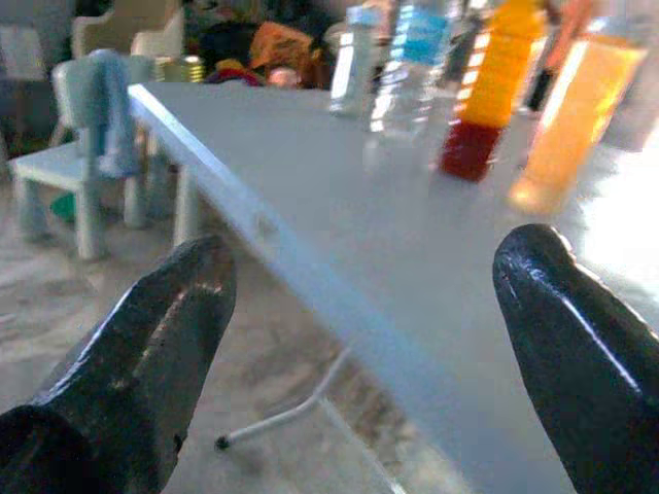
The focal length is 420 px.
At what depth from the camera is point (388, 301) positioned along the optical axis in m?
0.211

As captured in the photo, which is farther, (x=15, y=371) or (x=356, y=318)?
(x=15, y=371)

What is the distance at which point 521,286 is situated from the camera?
8.7 cm

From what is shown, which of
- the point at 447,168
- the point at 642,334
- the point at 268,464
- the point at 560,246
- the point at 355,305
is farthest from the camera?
the point at 268,464

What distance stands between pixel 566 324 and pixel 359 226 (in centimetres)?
21.0

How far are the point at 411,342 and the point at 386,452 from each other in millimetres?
910

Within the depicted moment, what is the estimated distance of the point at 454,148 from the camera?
40.0 cm

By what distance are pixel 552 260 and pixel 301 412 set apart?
1.021 metres

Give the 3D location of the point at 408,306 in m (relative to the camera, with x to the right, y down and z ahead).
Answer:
(0.039, 0.032, 0.210)

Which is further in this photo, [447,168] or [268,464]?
[268,464]

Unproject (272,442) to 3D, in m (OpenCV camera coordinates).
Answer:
(-0.131, 0.448, 0.937)

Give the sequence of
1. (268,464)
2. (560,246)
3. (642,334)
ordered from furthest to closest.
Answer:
(268,464)
(560,246)
(642,334)

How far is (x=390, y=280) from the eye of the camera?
22.8 centimetres

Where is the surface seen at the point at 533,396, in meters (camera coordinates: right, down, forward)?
(0.040, 0.030, 0.082)

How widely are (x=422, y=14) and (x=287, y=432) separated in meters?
0.883

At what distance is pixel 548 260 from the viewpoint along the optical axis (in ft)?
0.269

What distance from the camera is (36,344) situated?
1.015 m

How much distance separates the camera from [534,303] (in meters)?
0.082

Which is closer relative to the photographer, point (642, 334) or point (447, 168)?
point (642, 334)

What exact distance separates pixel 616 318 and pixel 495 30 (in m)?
0.354

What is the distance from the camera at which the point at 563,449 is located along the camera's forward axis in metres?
0.073

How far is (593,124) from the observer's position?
13.14 inches

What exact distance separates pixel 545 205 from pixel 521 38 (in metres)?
0.141
